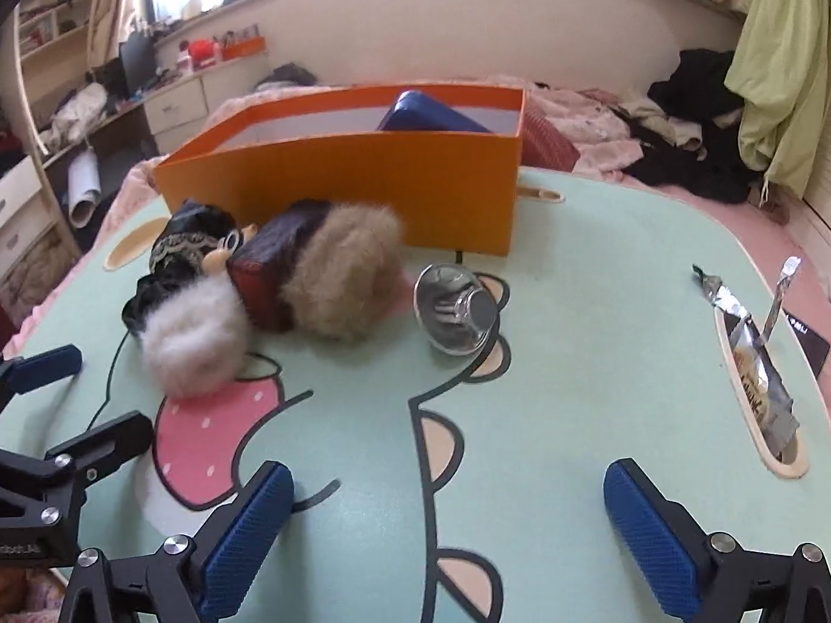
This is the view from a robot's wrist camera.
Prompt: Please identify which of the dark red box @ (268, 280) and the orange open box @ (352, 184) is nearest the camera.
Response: the dark red box

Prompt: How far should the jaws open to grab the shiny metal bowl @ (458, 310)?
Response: 3.7 cm

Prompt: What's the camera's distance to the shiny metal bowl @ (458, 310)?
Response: 13.9 cm

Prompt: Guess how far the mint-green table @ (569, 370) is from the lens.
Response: 14.1 cm

